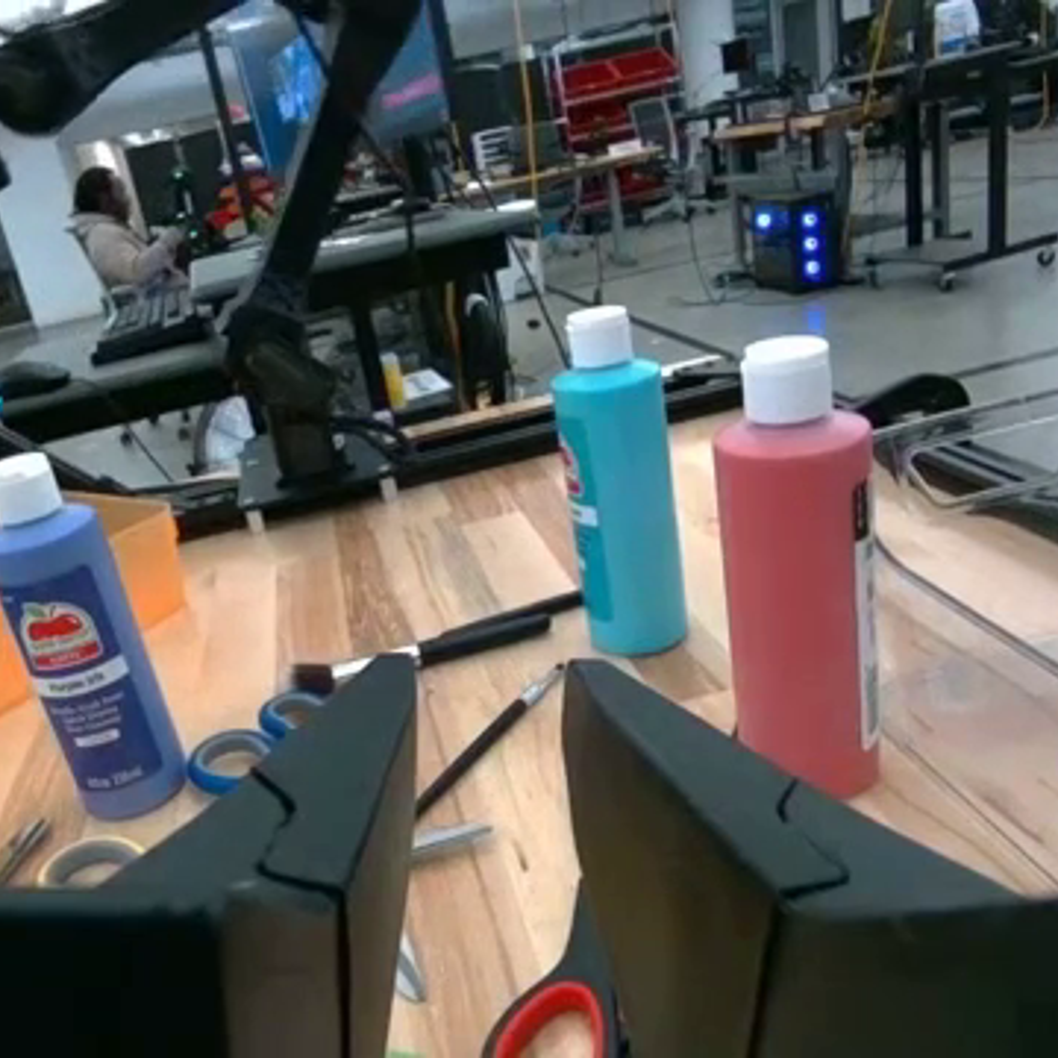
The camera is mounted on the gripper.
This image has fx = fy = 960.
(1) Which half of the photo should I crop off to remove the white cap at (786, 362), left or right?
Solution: right
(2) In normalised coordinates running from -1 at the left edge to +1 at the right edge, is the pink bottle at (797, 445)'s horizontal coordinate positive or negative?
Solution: positive
